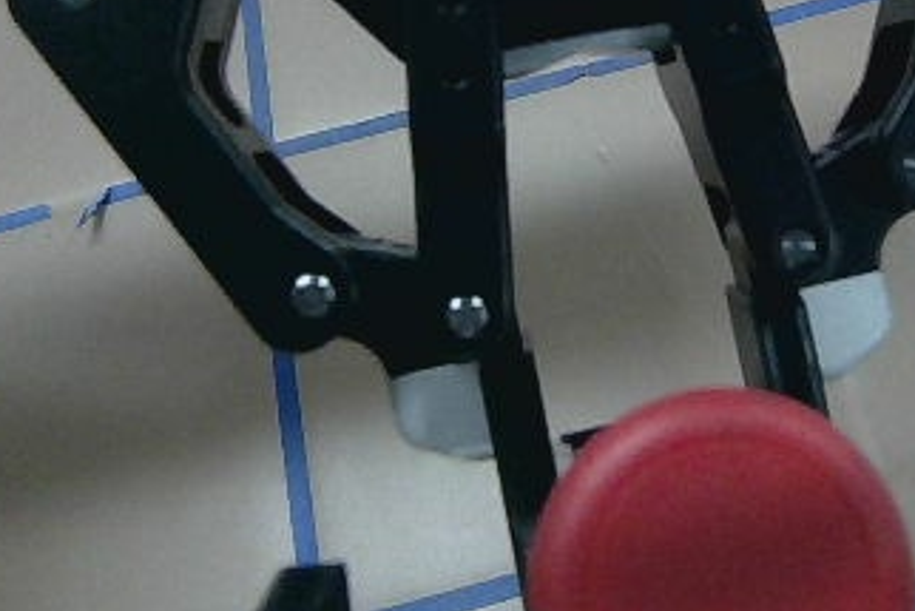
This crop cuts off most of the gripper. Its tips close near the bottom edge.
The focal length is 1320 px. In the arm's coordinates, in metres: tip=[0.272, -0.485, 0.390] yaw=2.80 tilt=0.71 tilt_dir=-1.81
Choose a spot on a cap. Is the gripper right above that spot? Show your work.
Cap: pixel (717, 575)
Spot straight below the gripper: (745, 589)
Error right in the image ≈ -0.002 m
Error up in the image ≈ -0.007 m
Image right, in the arm's axes = (cos(yaw), sin(yaw)) = (cos(2.80), sin(2.80)) = (-0.942, 0.335)
Image up, in the arm's axes = (-sin(yaw), cos(yaw)) = (-0.335, -0.942)
Move = error right * image right + error up * image up = -0.002 * (-0.942, 0.335) + (-0.007) * (-0.335, -0.942) = (0.004, 0.006) m
Goal = tip + move = (0.272, -0.485) + (0.004, 0.006) = (0.276, -0.479) m
Length of the move = sqrt(0.004^2 + 0.006^2) = 0.007 m
Lined up (within 0.02 m)? 0.007 < 0.02, so yes
